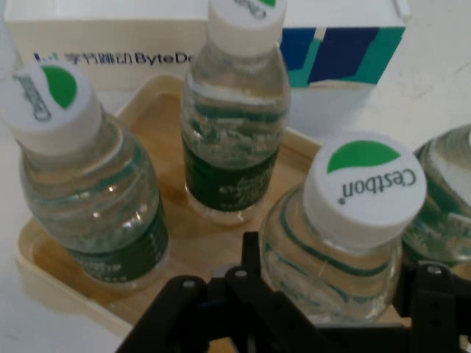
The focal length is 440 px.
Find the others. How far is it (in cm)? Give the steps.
Location: (235, 111)
Edge pixels: (181, 112), (288, 112)
Apparent size = 288 − 181 = 107 px
True size ≈ 5.7 cm
Distance from the camera = focal length × true size ÷ apparent size = 440 × 5.7 ÷ 107 = 23.4 cm
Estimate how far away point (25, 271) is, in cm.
31.0
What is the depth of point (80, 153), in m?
0.17
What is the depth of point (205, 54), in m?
0.21
